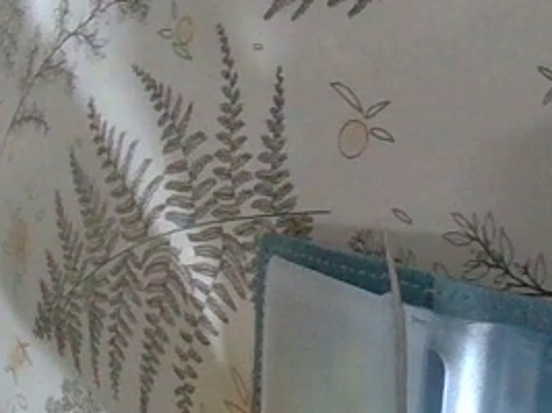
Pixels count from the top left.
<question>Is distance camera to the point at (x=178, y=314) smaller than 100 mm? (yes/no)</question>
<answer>no</answer>
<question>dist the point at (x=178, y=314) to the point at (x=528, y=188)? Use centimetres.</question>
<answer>11.5</answer>
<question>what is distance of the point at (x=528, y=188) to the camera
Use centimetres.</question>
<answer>13.1</answer>
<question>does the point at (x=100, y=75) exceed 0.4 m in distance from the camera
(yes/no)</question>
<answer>no</answer>
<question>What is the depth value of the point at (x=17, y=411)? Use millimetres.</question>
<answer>309</answer>
